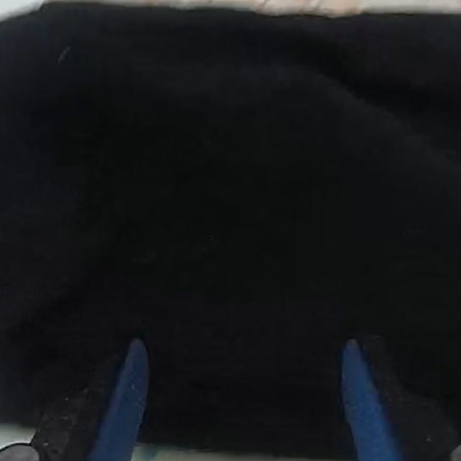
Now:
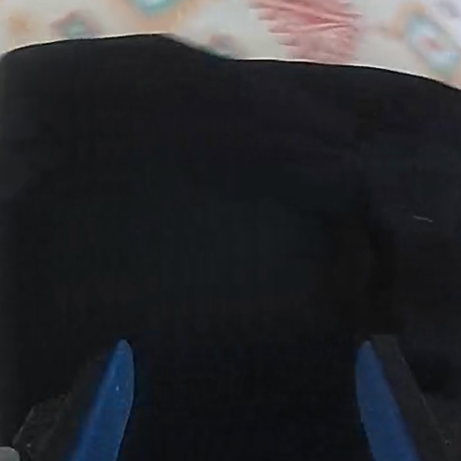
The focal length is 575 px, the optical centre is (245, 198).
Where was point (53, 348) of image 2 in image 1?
out of view
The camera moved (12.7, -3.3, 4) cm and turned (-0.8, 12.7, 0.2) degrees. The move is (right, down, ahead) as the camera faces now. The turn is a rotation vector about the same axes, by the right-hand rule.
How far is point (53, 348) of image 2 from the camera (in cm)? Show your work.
In image 1: out of view, so can't triangulate
Depth: about 16.1 cm
